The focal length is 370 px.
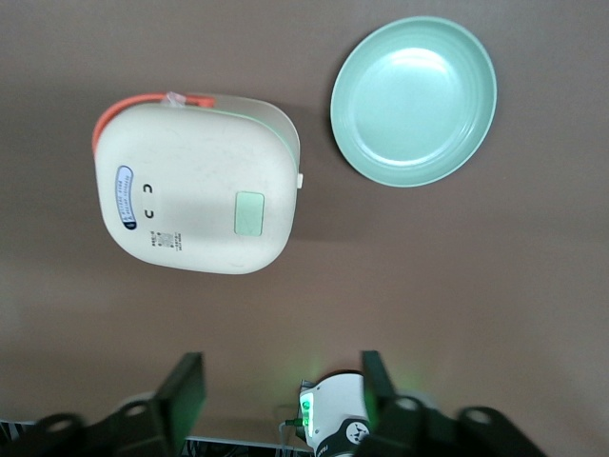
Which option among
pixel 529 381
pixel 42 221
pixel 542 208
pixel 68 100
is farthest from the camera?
pixel 529 381

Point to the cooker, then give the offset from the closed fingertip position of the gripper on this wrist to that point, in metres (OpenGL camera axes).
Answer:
(196, 186), offset (-0.091, 0.092, -0.175)

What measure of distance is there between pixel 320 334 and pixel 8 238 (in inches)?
20.69

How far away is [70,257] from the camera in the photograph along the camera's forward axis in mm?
584

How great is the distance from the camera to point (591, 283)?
569mm

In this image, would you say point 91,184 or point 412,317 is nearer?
point 91,184

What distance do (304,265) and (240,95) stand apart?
264 millimetres

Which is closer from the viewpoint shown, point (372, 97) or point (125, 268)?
point (372, 97)

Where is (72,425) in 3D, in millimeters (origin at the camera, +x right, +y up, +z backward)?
(-63, -52, -97)

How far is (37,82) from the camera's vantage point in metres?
0.468

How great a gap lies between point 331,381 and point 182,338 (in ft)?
0.917

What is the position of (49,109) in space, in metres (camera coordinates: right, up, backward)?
(-0.345, 0.159, -0.483)

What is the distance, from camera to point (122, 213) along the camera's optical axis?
1.130ft

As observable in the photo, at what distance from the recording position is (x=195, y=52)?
447 millimetres

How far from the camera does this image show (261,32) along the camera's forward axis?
0.435 meters

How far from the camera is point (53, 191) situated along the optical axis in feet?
1.755

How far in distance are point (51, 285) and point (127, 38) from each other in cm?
42.3

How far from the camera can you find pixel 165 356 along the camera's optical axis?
67.3 centimetres
